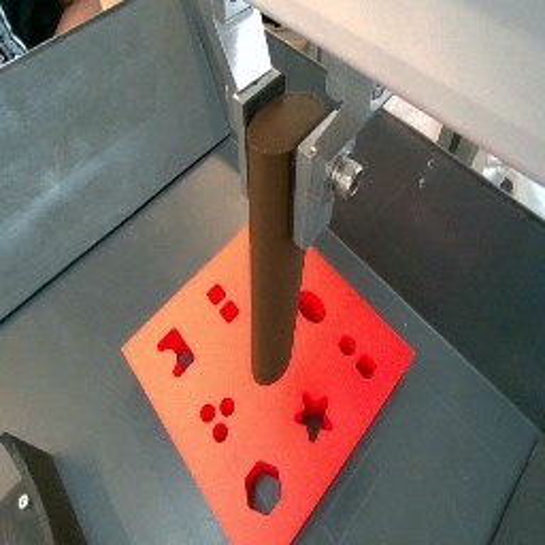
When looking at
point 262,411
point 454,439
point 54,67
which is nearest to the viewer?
point 262,411

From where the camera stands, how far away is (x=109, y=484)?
0.356 metres

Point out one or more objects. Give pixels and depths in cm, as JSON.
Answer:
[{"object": "brown peg", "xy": [271, 258], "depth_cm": 14.6}]

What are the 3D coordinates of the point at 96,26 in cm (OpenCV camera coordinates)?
(-23.2, -25.2, 44.9)

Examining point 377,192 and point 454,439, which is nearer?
point 454,439

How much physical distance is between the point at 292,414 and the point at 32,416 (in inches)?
12.16

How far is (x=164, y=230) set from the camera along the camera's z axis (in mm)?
501

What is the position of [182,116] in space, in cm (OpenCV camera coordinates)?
(-13.6, -19.0, 53.5)

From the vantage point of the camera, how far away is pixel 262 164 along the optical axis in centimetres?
11.6

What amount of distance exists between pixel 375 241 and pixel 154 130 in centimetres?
35.4

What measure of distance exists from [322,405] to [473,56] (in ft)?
1.045

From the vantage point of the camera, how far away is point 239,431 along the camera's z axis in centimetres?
32.7

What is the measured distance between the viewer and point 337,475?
352 millimetres

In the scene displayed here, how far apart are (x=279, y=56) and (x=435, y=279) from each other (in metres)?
0.297

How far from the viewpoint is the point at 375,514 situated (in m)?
0.336

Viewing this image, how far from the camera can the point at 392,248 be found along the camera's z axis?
42.5 centimetres

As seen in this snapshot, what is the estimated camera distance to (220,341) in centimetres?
36.8

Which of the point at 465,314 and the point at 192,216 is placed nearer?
the point at 465,314
